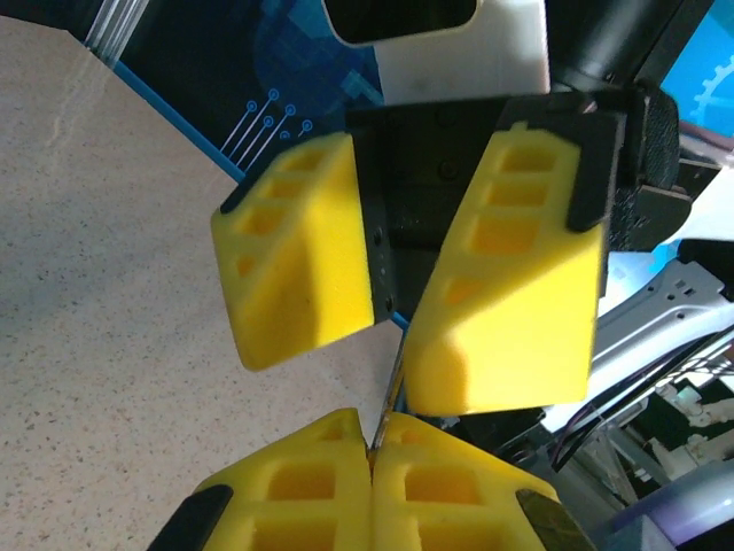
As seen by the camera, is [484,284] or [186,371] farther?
[186,371]

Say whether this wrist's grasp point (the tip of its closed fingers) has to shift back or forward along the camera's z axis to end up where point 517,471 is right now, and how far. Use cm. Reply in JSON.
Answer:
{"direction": "back", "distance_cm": 2.4}

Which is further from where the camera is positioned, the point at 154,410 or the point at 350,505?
the point at 154,410

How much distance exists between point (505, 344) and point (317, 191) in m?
0.057

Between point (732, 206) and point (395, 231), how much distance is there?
0.254 metres

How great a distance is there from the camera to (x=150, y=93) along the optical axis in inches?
29.89

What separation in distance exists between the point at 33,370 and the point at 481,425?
371 millimetres

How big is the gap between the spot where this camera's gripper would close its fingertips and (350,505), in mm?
33

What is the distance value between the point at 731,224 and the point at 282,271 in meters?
0.324

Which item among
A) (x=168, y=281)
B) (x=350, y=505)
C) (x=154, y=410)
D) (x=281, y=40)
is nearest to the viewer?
(x=350, y=505)

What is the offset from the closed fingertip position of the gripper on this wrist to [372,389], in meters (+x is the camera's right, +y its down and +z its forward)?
(0.005, 0.106, 0.455)

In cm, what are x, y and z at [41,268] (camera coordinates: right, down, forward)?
(-25.9, -0.5, 35.2)

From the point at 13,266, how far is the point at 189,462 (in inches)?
7.88

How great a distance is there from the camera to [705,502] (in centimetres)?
57.4

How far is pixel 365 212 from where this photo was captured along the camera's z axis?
5.10 inches

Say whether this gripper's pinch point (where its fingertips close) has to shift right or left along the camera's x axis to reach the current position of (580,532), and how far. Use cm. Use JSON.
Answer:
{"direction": "right", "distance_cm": 2.6}

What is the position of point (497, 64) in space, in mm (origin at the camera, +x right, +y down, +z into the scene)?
(37, -60, 127)

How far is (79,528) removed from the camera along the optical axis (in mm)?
248

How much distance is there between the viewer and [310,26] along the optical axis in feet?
2.244

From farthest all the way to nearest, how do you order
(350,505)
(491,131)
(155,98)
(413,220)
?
(155,98)
(413,220)
(491,131)
(350,505)

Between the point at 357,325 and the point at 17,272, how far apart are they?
33.3 centimetres

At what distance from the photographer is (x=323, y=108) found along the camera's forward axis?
717 mm

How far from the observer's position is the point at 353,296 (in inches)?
4.97

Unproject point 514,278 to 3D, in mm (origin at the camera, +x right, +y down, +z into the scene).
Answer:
(23, 1, 70)

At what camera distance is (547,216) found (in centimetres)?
7.8

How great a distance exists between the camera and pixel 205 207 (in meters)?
0.593

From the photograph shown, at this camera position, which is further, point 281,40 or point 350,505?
point 281,40
